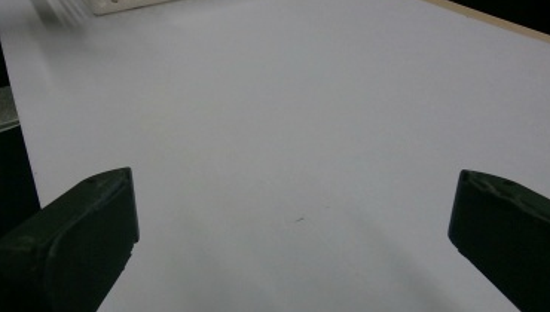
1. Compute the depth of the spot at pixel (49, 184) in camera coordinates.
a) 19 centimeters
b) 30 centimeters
a
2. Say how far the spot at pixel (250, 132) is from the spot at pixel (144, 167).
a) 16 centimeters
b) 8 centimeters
b
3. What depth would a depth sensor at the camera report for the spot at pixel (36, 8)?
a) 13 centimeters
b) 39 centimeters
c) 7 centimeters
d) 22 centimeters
b
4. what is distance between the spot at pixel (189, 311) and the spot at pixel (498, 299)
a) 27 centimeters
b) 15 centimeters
b
